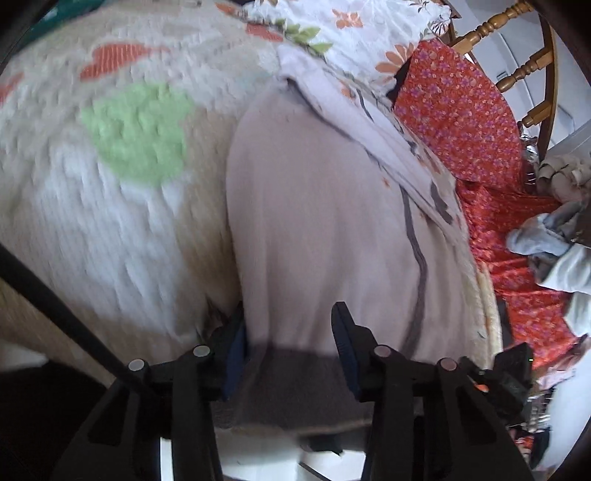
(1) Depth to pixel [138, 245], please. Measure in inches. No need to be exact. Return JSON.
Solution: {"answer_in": 4}
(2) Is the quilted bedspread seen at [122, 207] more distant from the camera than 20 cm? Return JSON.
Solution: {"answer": false}
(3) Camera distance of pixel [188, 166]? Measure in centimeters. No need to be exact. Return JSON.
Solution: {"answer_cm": 11}
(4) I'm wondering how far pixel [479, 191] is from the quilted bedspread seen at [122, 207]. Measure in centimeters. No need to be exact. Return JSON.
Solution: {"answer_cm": 96}
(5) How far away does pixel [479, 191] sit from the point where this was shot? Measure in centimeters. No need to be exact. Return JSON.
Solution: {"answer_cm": 62}
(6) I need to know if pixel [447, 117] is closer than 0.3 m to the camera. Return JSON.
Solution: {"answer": false}
